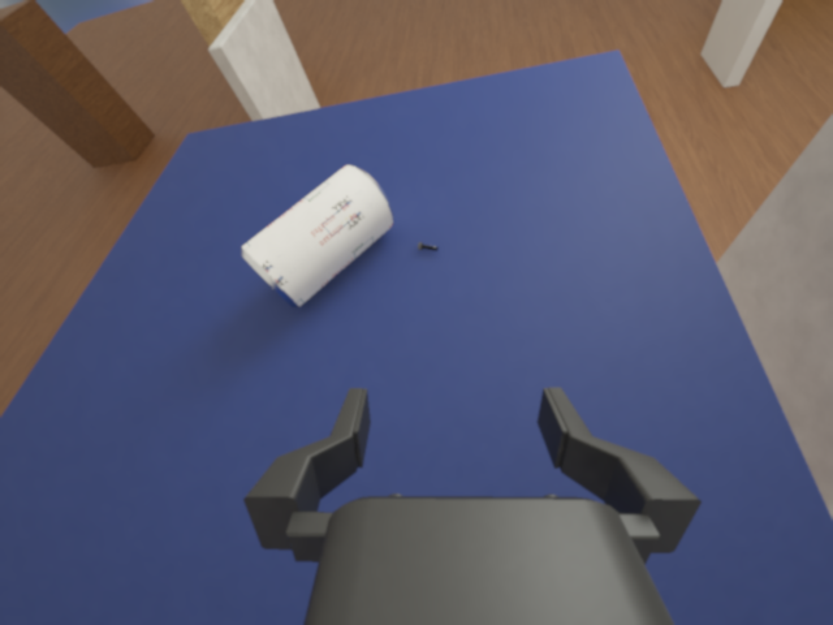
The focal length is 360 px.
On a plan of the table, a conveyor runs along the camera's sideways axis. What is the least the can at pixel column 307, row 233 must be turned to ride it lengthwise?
45 deg
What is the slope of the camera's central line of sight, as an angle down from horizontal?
56 deg
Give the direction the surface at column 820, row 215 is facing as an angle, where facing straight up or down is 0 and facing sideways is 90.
90 deg
